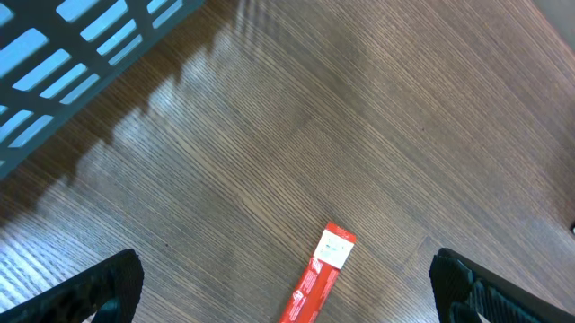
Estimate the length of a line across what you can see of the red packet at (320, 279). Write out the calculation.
Real span ≈ 2.9 cm
Opposite edges: (304, 272), (333, 286)
Apparent span = √((333 − 304)² + (286 − 272)²) = 32 px
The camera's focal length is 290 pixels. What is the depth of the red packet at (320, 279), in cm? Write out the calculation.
Depth = focal length × real span / apparent span = 290 × 2.9 / 32 = 26.3 cm
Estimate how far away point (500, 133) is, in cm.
30.7
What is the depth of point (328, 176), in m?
0.26
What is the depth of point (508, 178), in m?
0.31
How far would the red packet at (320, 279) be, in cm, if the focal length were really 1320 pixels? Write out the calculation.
Depth = focal length × real span / apparent span = 1320 × 2.9 / 32 = 119.6 cm
